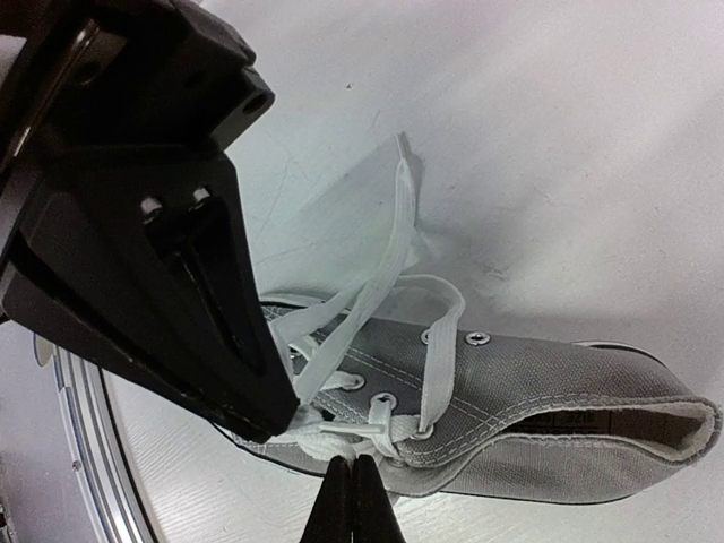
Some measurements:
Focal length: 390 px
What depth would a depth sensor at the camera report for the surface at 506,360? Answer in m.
about 0.121 m
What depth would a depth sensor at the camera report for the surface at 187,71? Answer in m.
about 0.073 m
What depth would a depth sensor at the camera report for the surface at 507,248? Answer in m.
about 0.177 m
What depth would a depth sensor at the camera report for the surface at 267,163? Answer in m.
about 0.262 m
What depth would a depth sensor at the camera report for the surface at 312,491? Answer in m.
about 0.193 m
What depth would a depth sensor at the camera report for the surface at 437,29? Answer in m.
about 0.223 m
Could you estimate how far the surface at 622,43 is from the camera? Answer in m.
about 0.163 m
